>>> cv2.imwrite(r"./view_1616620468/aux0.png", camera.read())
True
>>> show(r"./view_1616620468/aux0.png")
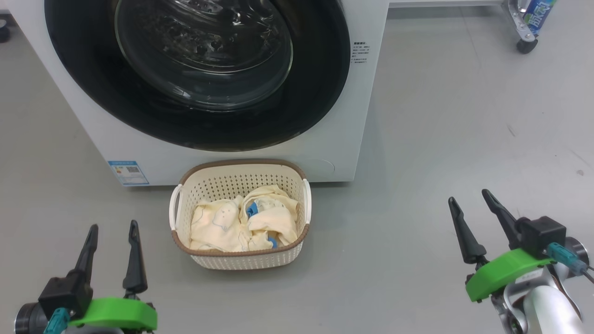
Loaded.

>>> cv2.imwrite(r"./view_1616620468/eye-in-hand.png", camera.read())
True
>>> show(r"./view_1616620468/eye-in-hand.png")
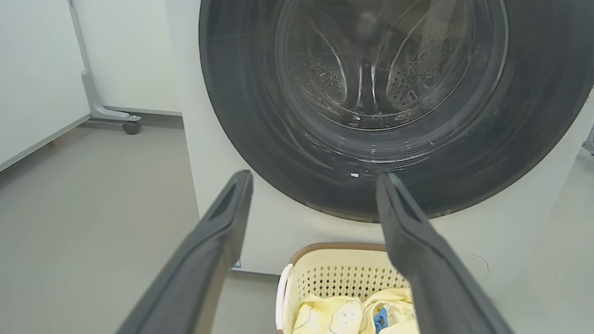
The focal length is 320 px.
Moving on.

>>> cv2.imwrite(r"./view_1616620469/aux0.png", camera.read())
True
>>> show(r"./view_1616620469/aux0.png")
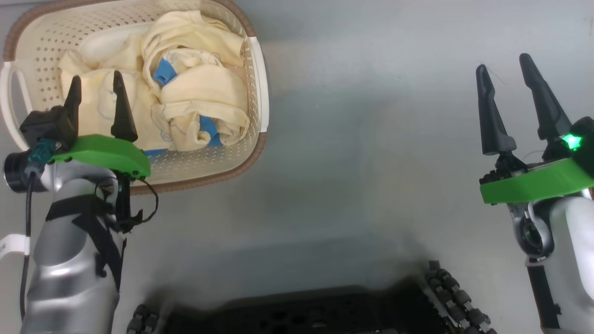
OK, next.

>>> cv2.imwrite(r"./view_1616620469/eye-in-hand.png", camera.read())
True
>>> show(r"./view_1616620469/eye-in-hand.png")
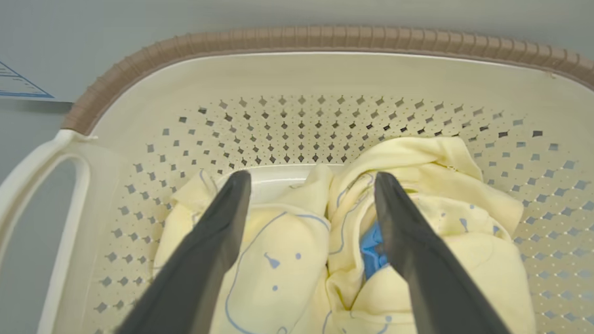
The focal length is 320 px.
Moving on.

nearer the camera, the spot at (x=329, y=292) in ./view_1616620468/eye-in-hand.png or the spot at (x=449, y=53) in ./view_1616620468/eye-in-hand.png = the spot at (x=449, y=53) in ./view_1616620468/eye-in-hand.png
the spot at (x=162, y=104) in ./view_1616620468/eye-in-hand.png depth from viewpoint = 1154 millimeters
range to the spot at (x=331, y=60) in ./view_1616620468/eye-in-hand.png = 458 millimeters
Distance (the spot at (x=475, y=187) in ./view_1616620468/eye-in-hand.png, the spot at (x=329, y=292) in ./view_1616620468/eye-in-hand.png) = 318 millimeters
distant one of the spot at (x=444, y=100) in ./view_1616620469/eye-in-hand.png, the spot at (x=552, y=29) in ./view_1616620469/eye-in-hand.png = the spot at (x=444, y=100) in ./view_1616620469/eye-in-hand.png
